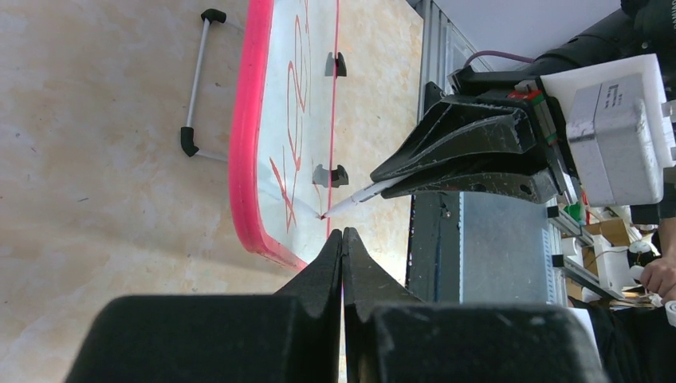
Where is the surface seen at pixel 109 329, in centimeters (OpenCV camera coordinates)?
(-2.2, 1.3, 3.2)

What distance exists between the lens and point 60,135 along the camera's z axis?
0.802 ft

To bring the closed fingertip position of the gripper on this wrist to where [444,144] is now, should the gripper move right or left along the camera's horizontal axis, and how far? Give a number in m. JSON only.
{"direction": "right", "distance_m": 0.064}

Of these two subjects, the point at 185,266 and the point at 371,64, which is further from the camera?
the point at 371,64

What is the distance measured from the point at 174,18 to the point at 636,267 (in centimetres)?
119.3

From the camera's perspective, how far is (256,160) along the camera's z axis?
96 mm

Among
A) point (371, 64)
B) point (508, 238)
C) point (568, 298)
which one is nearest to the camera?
point (371, 64)

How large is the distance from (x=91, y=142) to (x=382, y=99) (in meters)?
0.372

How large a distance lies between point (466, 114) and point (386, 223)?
0.252 metres

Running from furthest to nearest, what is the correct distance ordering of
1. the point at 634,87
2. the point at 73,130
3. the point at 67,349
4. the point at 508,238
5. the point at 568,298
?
the point at 568,298
the point at 508,238
the point at 73,130
the point at 67,349
the point at 634,87

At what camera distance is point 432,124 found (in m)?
0.258

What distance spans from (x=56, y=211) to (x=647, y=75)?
1.110ft

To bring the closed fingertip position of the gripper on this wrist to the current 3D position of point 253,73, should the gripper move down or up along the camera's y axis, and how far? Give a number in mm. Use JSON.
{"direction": "up", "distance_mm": 53}

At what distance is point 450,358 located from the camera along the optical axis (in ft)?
0.098

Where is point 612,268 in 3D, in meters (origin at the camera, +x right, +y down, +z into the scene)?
(0.756, 0.216, 0.957)

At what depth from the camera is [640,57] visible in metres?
0.139

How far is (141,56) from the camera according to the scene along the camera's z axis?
0.966ft

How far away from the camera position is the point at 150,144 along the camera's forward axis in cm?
28.3

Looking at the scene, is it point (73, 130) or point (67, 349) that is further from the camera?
point (73, 130)

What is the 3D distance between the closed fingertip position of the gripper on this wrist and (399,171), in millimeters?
113

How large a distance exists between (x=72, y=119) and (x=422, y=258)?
0.421 m

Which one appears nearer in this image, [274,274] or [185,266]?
[185,266]

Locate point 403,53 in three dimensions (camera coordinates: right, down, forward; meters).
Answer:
(0.102, -0.235, 0.584)

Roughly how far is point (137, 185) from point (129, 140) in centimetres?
3.8

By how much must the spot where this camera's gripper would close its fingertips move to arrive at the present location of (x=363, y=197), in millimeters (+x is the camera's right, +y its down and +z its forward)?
(16, -15, 122)

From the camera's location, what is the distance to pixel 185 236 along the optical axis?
0.286 metres

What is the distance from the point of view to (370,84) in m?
0.502
